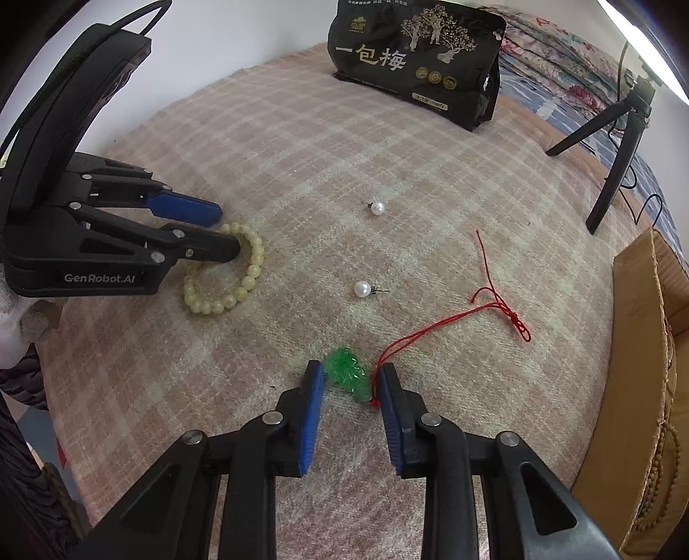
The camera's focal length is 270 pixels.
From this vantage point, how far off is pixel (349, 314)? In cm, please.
About 13.5 cm from the camera.

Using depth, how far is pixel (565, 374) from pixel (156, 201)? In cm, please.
It's about 27.6 cm.

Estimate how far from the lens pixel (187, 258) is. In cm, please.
I'd estimate 12.1 cm.

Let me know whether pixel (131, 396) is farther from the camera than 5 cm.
yes

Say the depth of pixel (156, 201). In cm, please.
The camera is 12.7 cm from pixel (156, 201).

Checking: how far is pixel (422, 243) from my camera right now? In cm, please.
15.3 cm, roughly.

